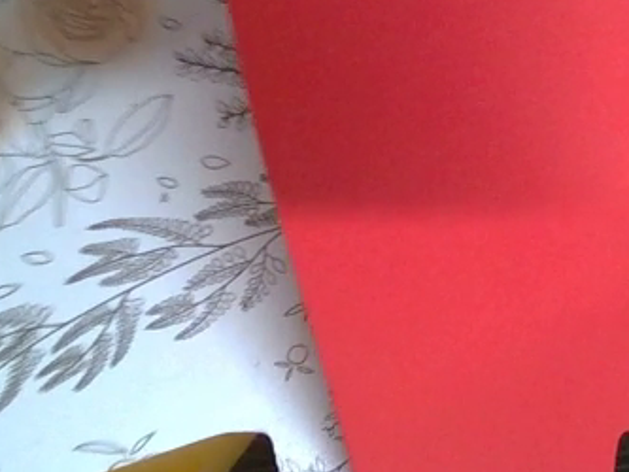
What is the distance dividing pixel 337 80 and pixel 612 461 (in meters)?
0.120

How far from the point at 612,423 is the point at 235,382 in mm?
99

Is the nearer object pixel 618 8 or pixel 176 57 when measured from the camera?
pixel 618 8

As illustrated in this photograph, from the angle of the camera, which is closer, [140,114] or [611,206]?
[611,206]

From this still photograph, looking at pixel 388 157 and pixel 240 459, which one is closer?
pixel 240 459

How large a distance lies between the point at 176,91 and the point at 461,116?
88 millimetres

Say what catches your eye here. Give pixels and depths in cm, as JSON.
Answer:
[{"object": "sheet", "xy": [501, 118], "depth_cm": 13.3}]

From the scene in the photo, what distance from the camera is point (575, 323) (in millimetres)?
156

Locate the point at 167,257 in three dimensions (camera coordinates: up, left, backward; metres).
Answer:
(-0.005, 0.037, -0.196)

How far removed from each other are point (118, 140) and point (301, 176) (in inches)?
2.51

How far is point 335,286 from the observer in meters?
0.162

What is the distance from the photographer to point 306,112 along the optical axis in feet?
0.457

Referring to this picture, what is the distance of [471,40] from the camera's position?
127 mm

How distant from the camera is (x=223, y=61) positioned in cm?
19.9

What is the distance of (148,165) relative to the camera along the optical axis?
0.635 ft

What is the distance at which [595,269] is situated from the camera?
14.7 centimetres

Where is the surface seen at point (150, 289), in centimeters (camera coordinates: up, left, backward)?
(-1.3, 4.1, -19.5)

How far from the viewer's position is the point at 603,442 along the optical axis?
0.577ft
